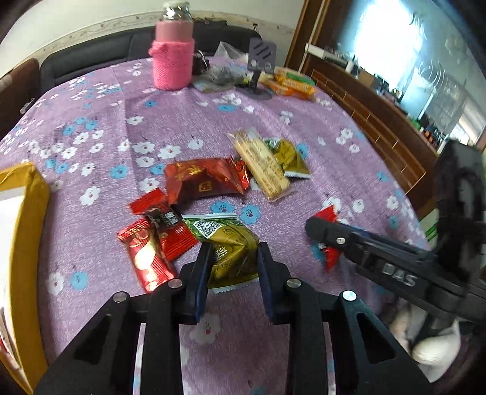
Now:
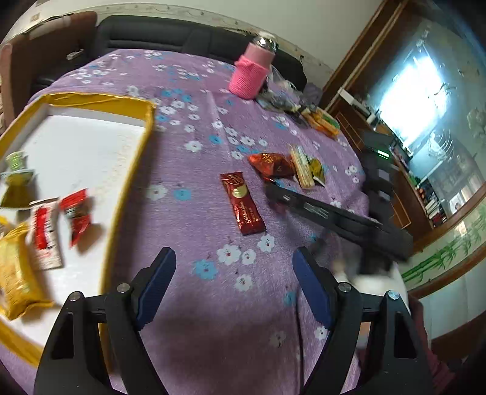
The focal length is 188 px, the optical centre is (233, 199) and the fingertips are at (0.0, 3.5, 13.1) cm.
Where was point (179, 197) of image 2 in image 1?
[76, 285]
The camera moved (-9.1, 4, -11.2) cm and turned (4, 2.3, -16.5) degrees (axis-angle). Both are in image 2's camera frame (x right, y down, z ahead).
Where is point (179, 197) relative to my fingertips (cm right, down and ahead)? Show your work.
In image 1: (76, 285)
Lens distortion: too large to triangulate
Depth by eye: about 20.4 cm
Right of the camera = (x - centre x) * depth / focal length = (179 - 233) * 20.4 / 188 = -5.9 cm
Down from the camera = (y - centre y) * depth / focal length = (197 - 199) * 20.4 / 188 = -0.2 cm
From the fingertips = (right, down, depth) - fingertips = (-5.9, -0.2, 20.4) - (0.0, 3.5, 13.1) = (-5.9, -3.7, 7.3) cm
Between the fingers? no
